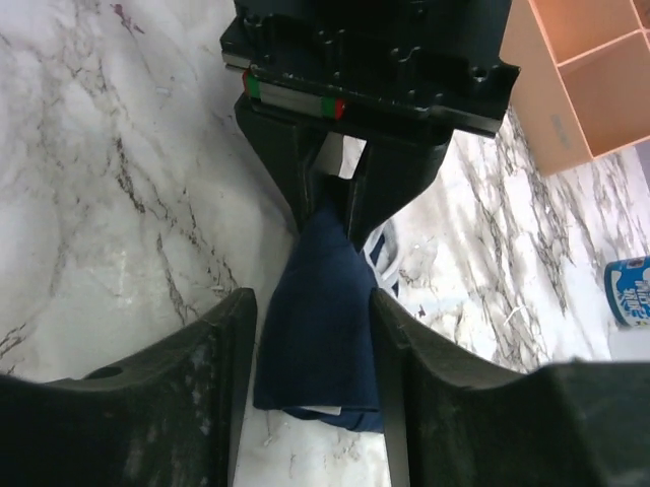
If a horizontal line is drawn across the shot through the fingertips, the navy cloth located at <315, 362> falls below it.
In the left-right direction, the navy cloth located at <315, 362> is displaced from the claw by 0.1 centimeters right.
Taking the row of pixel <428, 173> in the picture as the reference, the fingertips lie below it.
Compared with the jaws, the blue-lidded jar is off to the right.
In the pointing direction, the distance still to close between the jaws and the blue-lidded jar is 13.4 centimeters.
